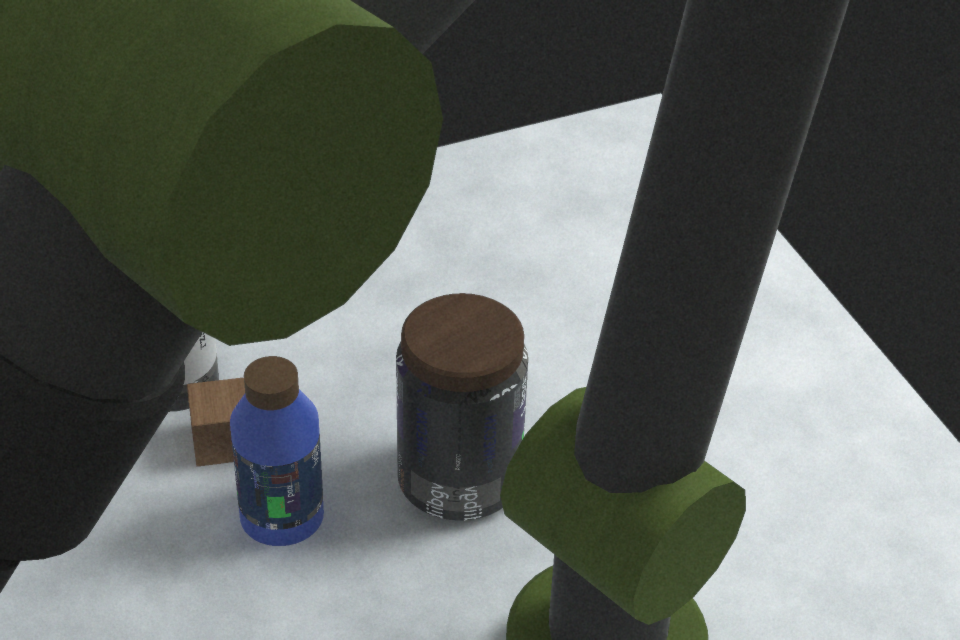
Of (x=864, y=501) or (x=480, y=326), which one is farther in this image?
(x=864, y=501)

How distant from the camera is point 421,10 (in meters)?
0.443

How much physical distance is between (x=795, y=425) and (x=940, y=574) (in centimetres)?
13.8

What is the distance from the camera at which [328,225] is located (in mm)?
423

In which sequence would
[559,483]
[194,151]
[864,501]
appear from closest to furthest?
1. [194,151]
2. [559,483]
3. [864,501]

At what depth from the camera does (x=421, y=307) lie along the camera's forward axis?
1.018 meters

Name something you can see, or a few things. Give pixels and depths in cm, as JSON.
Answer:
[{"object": "cube", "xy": [213, 418], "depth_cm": 107.0}, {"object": "jar", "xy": [459, 404], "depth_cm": 98.9}]

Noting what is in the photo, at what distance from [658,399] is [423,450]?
0.785 ft

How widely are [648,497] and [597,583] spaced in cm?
5.6

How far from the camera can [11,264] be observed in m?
0.428

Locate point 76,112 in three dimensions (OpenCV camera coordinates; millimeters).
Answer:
(-90, -46, 397)

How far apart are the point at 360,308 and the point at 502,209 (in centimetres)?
14.6

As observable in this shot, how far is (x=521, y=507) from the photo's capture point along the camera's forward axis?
2.906 ft

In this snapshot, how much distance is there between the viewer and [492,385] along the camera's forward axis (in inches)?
38.96

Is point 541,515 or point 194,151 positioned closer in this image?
point 194,151

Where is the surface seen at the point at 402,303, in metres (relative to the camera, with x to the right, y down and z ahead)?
(-0.053, -0.011, 1.205)

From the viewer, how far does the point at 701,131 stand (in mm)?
746

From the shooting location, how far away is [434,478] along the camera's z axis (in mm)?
1035
